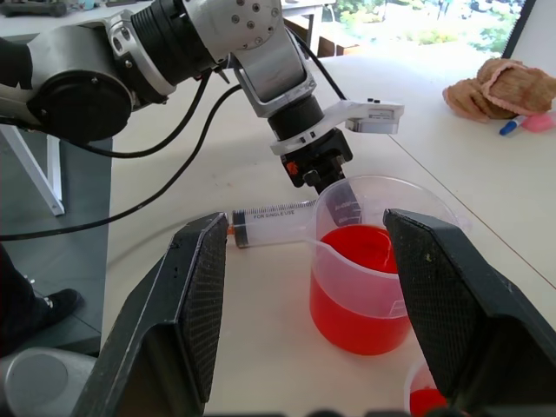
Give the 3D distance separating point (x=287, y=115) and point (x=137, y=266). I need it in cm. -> 19.6 cm
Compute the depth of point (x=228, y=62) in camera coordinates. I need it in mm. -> 276 mm
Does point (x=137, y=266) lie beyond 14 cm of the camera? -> Yes
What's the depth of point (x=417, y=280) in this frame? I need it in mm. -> 81 mm
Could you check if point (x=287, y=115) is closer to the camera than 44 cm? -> Yes
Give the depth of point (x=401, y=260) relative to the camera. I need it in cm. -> 9.0 cm
